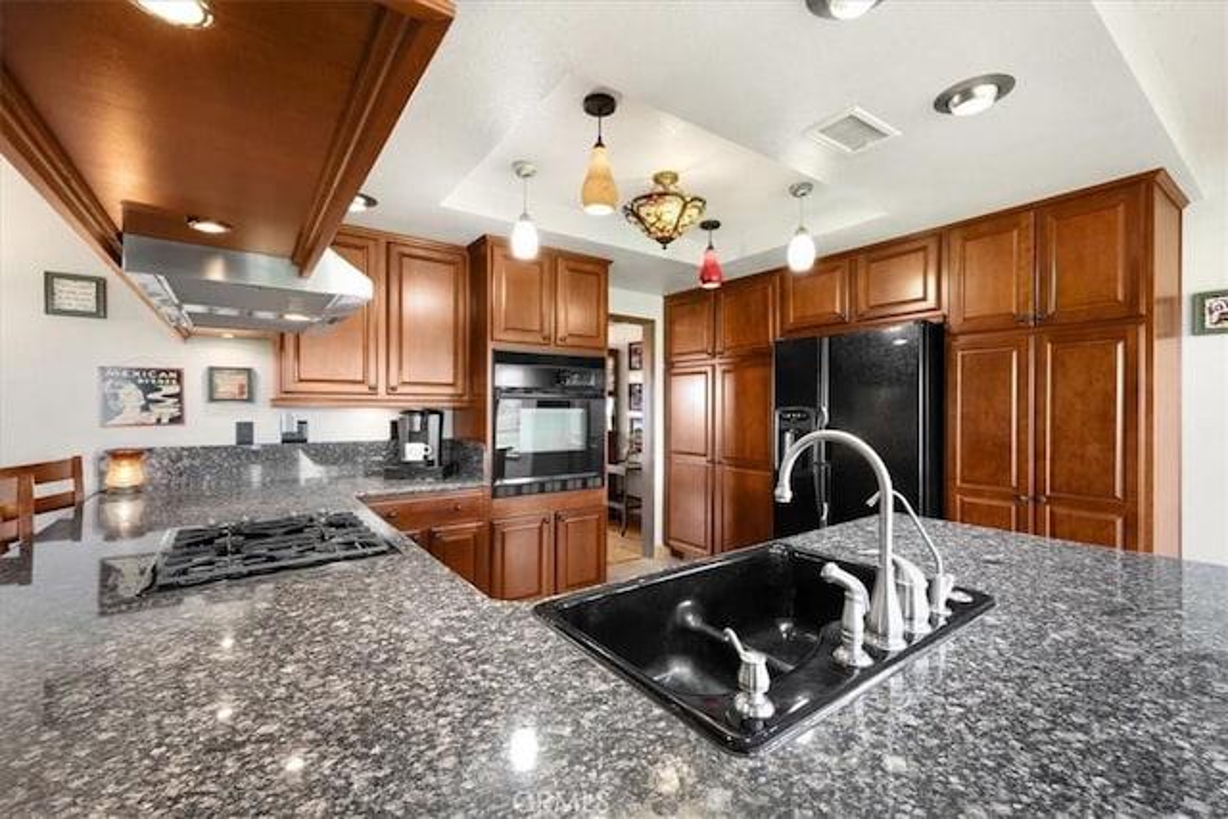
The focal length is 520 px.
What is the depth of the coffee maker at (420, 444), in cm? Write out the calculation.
Opposite edges: (429, 408), (429, 471)
True size: about 34.7 cm
Size in the image = 471 - 408 = 63 px
Depth = focal length * true size / size in the image = 520 * 34.7 / 63 = 286.4 cm
